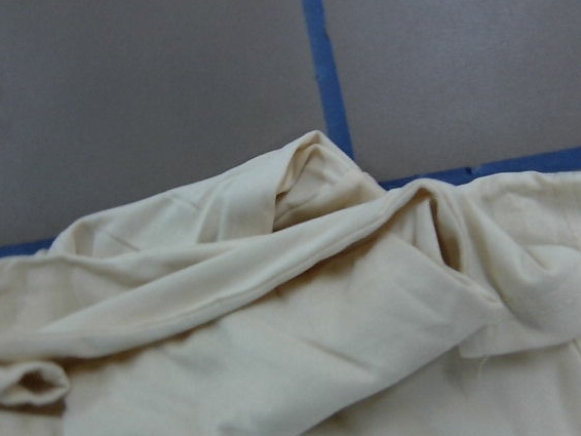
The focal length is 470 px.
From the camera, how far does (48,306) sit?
0.663 feet

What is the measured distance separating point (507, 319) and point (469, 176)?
62 mm

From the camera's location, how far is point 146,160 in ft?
0.761

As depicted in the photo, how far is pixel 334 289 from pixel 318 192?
0.045 m

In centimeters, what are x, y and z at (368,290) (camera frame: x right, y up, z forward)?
(2.8, -2.6, 17.0)

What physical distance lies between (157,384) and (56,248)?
8.0 cm

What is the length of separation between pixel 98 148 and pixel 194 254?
8.3 centimetres

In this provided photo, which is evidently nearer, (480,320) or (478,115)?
(480,320)

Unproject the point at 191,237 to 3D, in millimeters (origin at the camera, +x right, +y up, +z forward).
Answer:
(-43, -9, 207)

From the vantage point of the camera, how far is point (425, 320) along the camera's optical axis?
0.159m

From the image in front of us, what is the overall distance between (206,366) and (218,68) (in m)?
0.141

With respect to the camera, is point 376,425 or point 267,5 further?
point 267,5

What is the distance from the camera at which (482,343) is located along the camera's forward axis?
182 millimetres

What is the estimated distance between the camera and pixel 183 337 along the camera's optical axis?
18.5 centimetres

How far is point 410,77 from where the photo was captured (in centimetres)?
21.7

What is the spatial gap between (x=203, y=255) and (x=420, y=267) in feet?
0.295

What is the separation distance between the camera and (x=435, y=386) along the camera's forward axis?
0.619ft

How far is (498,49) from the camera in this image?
0.213m

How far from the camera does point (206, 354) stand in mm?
179

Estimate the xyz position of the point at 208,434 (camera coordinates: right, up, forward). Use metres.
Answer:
(-0.028, -0.076, 0.164)

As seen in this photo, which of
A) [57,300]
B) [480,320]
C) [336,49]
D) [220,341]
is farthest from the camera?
[336,49]

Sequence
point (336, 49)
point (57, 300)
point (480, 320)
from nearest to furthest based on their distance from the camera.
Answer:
point (480, 320), point (57, 300), point (336, 49)
